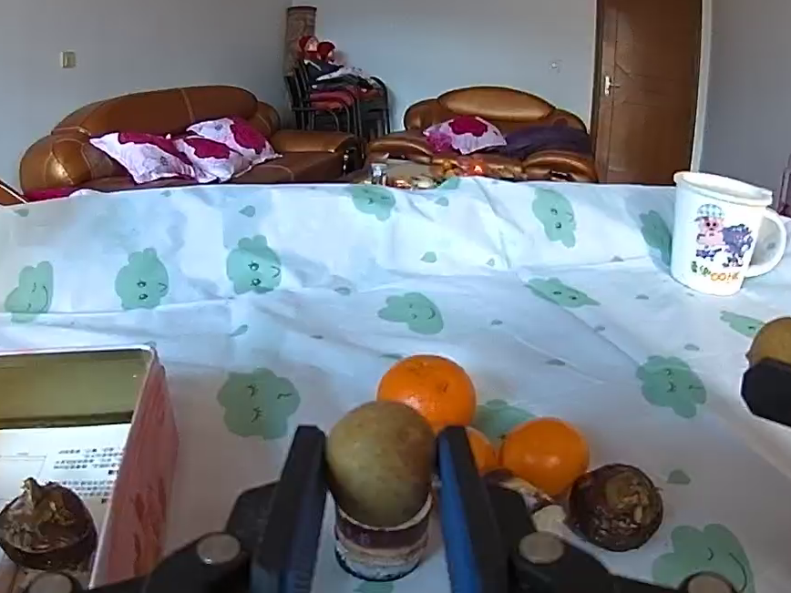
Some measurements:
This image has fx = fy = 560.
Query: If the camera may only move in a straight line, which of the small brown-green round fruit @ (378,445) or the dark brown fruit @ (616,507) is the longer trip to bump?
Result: the dark brown fruit
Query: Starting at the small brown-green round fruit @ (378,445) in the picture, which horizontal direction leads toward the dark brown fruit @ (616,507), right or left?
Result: right
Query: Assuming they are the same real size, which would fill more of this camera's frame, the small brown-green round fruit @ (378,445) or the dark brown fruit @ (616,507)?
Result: the small brown-green round fruit
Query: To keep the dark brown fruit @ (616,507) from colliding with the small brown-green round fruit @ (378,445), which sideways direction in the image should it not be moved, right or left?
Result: left
